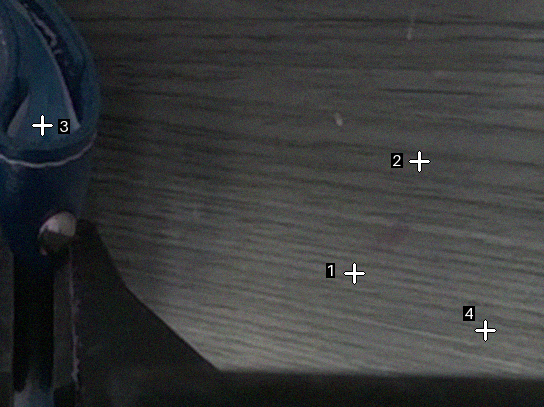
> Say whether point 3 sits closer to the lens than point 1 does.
Yes.
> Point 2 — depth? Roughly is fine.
14 centimeters.
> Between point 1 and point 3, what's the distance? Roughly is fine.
7 centimeters.
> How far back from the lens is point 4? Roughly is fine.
16 centimeters.
